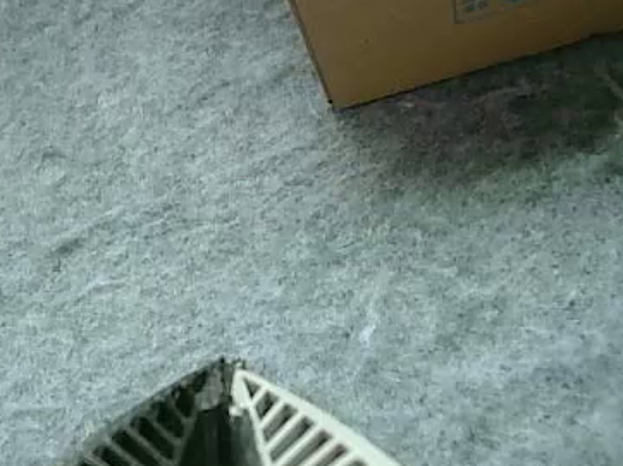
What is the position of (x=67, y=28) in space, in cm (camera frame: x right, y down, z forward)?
(-8.0, -6.7, 25.3)

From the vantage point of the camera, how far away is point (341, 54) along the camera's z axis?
0.188m

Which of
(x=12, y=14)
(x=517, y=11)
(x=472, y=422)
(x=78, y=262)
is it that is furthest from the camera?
(x=12, y=14)

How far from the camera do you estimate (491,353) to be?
0.172 meters

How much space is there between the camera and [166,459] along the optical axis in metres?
0.106

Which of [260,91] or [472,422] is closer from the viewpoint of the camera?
[472,422]

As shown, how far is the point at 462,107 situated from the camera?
0.202 meters

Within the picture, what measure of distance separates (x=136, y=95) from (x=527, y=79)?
0.110 metres

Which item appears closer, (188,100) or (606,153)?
(606,153)

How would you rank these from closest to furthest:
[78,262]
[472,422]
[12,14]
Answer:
1. [472,422]
2. [78,262]
3. [12,14]

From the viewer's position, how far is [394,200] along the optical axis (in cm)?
19.5

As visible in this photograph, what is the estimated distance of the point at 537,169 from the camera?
189 mm

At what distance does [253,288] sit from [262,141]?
0.142 feet

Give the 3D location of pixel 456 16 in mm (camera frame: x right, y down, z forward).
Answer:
(33, -49, 184)

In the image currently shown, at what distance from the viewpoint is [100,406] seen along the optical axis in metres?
0.188

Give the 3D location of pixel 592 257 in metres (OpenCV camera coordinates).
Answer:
(0.061, 0.005, 0.176)

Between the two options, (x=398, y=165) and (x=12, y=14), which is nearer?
(x=398, y=165)

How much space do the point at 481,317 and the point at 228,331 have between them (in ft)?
0.196

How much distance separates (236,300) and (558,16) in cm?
10.2

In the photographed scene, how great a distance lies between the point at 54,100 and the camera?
0.240 meters

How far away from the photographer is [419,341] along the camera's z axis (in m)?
0.177

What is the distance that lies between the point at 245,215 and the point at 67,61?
90 mm
